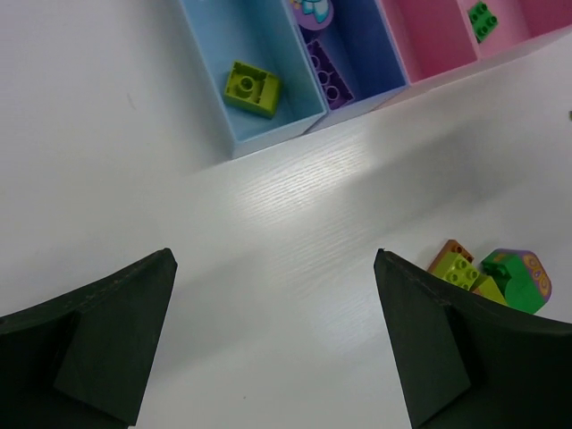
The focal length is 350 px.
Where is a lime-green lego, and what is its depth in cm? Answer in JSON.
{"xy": [253, 88], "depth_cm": 30.3}
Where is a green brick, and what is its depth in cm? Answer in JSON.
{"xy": [483, 21], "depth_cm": 35.9}
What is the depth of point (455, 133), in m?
0.372
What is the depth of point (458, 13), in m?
0.297
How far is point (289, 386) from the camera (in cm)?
32.7
